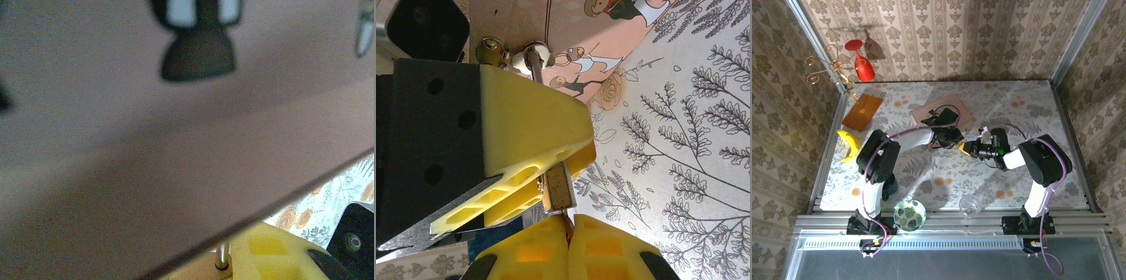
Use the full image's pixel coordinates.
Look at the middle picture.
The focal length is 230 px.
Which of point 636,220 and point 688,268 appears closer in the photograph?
point 688,268

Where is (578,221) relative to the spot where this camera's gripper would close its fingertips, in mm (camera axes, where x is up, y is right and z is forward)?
(6, 4, -10)

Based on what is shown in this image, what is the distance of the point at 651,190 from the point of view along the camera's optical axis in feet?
0.382

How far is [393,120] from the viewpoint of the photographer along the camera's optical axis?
6.8 cm

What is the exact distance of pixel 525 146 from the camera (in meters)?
0.064

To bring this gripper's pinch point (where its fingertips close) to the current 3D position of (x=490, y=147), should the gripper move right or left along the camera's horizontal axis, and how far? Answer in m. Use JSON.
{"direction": "left", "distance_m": 0.021}

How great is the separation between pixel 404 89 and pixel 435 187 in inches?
1.36

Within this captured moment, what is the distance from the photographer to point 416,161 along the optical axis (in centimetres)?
6.3

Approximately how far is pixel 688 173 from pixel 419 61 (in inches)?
4.38

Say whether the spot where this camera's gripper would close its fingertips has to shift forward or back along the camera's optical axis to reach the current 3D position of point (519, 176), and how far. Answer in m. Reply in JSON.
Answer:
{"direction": "back", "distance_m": 0.019}

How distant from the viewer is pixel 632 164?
130 mm

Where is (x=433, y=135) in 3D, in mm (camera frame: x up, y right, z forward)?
(1, -38, 65)

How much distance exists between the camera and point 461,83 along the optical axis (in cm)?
6.9

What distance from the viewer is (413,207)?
0.195 ft

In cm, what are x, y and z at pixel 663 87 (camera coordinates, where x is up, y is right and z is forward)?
(2.5, 4.7, 10.9)

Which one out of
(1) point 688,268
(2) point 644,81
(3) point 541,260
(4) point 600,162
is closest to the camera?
(3) point 541,260

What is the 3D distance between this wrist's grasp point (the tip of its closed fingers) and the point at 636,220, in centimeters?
5.3

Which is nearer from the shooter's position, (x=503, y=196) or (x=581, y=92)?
(x=503, y=196)

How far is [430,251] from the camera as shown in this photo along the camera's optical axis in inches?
27.14

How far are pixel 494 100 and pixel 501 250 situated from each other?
43mm

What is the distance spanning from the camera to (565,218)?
3.32 inches

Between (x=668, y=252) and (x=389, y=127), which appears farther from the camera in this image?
(x=668, y=252)

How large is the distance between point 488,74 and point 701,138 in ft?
0.275

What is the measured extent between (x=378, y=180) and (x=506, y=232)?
0.328 m

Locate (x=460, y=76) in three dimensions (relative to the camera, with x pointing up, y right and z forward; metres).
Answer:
(0.019, -0.032, 0.070)

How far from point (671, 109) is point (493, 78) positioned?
80 millimetres

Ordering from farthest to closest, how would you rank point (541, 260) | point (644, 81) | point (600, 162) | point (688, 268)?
point (600, 162) → point (644, 81) → point (688, 268) → point (541, 260)
